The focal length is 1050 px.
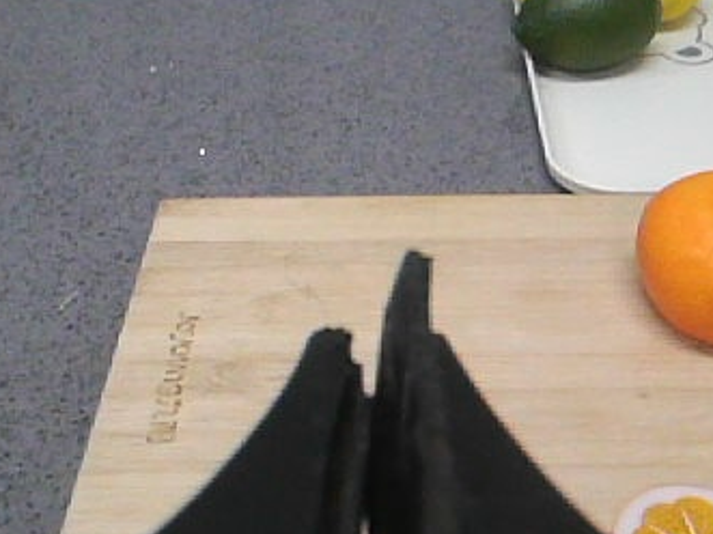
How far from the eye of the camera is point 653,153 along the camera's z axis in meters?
0.559

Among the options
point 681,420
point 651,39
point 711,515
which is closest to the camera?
point 711,515

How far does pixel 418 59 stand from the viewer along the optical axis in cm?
65.5

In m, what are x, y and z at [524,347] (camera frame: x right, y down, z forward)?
(0.068, 0.032, 0.429)

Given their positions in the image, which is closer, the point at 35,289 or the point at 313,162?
the point at 35,289

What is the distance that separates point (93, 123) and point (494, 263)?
25.9 centimetres

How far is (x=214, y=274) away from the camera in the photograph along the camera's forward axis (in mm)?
467

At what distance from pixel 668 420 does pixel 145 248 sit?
0.824ft

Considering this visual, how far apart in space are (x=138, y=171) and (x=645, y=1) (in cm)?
30.3

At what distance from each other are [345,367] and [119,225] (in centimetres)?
42.8

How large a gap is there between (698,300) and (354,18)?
0.374 meters

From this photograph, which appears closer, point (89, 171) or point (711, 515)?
point (711, 515)

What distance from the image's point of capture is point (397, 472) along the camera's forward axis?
0.104 m

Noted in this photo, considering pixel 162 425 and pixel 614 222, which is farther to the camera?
pixel 614 222

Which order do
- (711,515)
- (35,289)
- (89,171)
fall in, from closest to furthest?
(711,515) → (35,289) → (89,171)

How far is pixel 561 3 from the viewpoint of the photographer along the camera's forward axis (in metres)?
0.596

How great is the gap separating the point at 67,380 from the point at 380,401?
1.110ft

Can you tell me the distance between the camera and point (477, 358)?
42.3 centimetres

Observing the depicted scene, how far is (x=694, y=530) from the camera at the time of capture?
355mm

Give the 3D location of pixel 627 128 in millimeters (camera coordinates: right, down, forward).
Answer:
(152, -77, 581)

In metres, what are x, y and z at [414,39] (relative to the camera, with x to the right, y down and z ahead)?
(0.038, -0.148, 0.676)

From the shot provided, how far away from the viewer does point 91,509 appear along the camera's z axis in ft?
1.216

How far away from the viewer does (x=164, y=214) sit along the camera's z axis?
50.1cm
